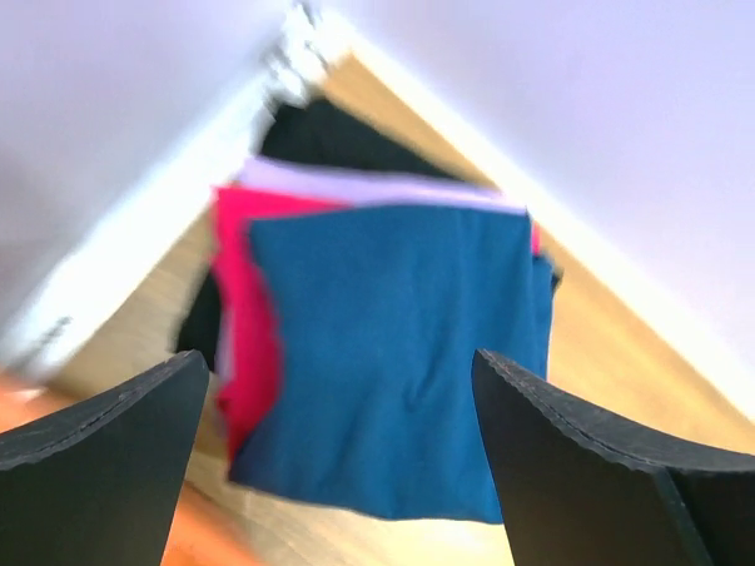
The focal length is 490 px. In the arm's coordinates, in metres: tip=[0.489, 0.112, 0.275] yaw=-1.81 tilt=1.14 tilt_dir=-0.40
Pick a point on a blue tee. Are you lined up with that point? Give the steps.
Blue tee: at (405, 352)
Spot straight below the gripper: (266, 388)
Gap right in the image ≈ 0.092 m
Gap up in the image ≈ 0.025 m
Image right, in the arm's axes = (cos(yaw), sin(yaw)) = (cos(-1.81), sin(-1.81)) = (-0.237, -0.972)
Image up, in the arm's axes = (-sin(yaw), cos(yaw)) = (0.972, -0.237)
Move = gap right * image right + gap up * image up = 0.092 * (-0.237, -0.972) + 0.025 * (0.972, -0.237) = (0.002, -0.095) m
Target = tip + move = (0.489, 0.112) + (0.002, -0.095) = (0.491, 0.017) m
Length of the move = sqrt(0.002^2 + (-0.095)^2) = 0.095 m
Lined up (within 0.02 m)? 0.095 >= 0.02, so no
